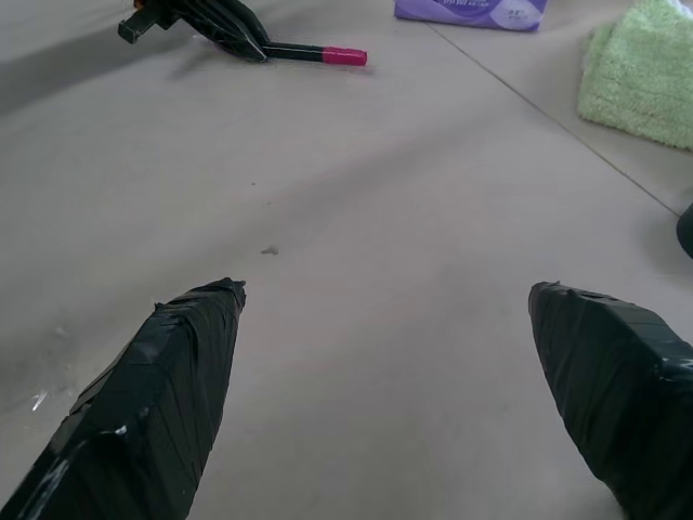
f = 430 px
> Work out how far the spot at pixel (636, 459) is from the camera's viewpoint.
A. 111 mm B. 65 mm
B
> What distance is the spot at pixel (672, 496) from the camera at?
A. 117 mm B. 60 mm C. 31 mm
B
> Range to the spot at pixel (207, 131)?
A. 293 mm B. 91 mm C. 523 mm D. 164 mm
A
